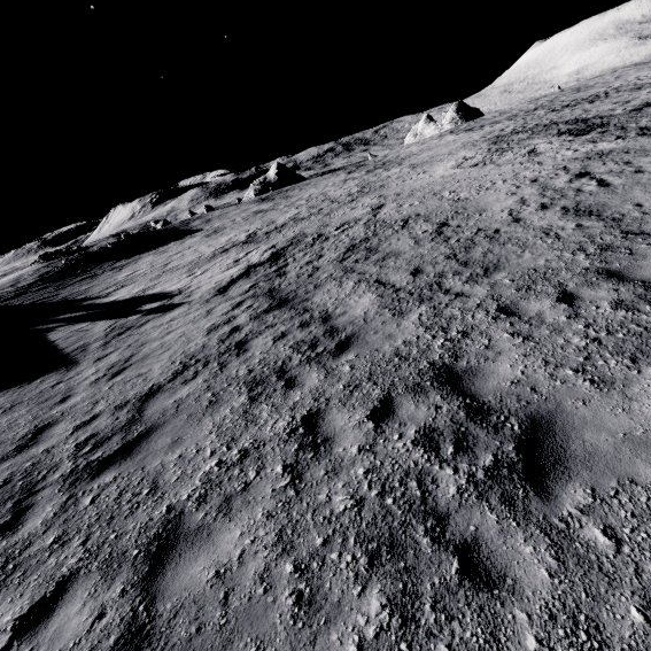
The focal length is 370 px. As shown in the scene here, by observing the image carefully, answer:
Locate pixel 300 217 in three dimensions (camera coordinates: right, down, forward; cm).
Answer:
(-184, -808, 2797)

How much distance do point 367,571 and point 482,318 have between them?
4.90 m

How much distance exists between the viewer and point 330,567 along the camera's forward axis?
10.5 ft

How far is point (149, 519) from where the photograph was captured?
435 centimetres

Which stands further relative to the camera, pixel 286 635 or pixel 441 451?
pixel 441 451

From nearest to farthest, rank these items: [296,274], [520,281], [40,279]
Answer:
[520,281] < [296,274] < [40,279]

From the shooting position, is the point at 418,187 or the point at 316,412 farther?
the point at 418,187

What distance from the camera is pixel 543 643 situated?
7.59 ft

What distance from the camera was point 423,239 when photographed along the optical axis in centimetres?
1260

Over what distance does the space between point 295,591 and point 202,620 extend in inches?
32.0

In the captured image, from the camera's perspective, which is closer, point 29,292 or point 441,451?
point 441,451

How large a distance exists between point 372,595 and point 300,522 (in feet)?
3.45

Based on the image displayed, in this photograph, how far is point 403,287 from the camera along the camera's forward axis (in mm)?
9193

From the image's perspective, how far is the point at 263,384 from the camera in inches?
263

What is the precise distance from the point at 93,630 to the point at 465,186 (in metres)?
20.3

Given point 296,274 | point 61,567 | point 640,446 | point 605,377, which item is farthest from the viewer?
point 296,274

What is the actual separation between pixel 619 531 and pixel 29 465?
8098 millimetres

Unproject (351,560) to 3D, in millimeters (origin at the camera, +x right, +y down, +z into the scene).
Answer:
(238, 2090, 3190)

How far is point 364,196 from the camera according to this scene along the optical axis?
27020mm

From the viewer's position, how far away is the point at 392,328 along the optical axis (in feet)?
24.1

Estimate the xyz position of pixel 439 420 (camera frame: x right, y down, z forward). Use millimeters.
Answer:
(1442, 1207, 4547)

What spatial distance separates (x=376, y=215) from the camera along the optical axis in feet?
63.2

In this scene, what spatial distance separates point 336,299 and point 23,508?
23.9 feet
